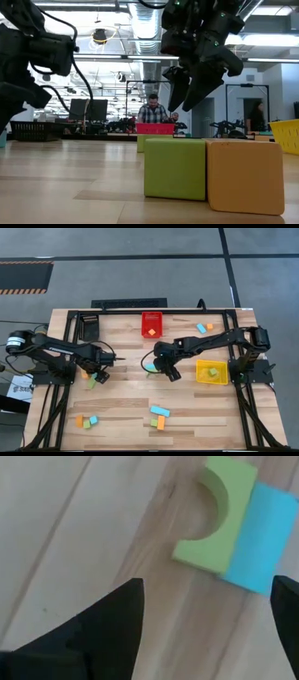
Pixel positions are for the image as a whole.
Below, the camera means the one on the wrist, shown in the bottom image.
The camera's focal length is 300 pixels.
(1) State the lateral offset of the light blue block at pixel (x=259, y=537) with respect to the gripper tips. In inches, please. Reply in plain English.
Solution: The left-right offset of the light blue block at pixel (x=259, y=537) with respect to the end effector is 1.4 in right.
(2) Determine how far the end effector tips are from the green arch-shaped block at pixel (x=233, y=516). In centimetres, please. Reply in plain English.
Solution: The gap from the gripper tips to the green arch-shaped block at pixel (x=233, y=516) is around 6.0 cm.
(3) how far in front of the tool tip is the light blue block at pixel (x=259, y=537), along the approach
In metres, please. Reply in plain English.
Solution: Along the tool axis, the light blue block at pixel (x=259, y=537) sits beyond the tool tip by 0.066 m.
